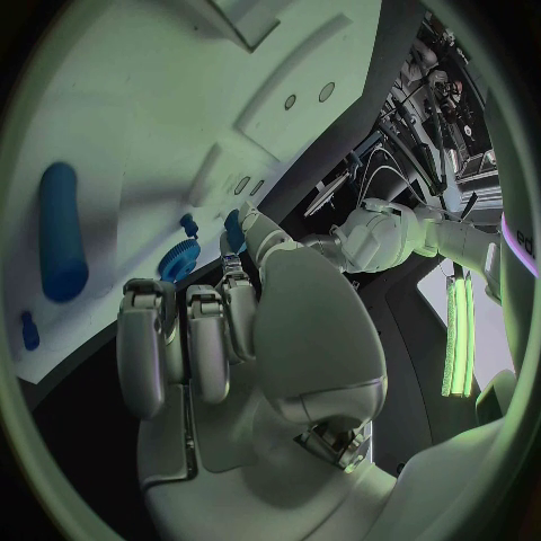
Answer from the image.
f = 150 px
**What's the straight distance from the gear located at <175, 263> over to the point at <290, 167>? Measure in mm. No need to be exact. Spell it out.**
Two hundred fourteen millimetres.

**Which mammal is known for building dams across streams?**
The beaver is known for building dams across streams.

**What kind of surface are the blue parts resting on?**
A flat, pale whitish surface

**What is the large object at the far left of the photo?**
A blue cylinder

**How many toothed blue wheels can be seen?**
There is one toothed blue wheel.

